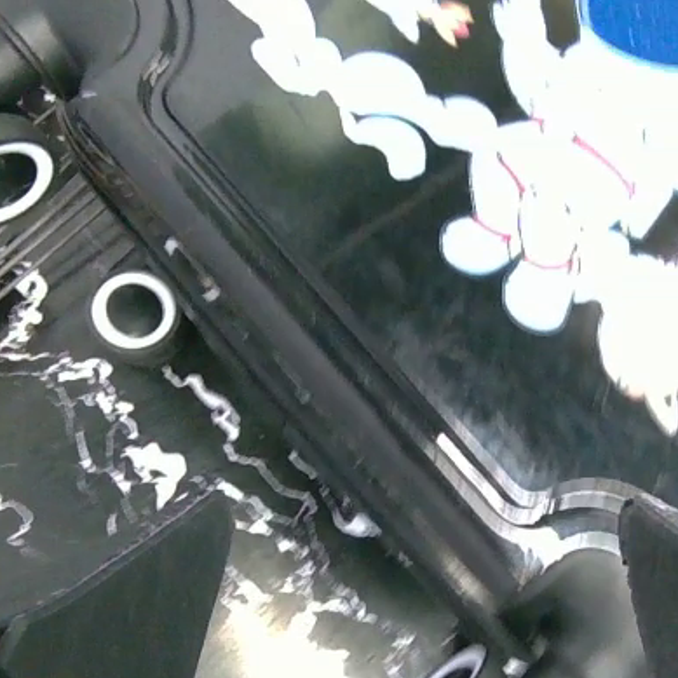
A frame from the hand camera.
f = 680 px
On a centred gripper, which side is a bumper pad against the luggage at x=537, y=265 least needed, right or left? Left.
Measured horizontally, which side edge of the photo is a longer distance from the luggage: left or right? Left.
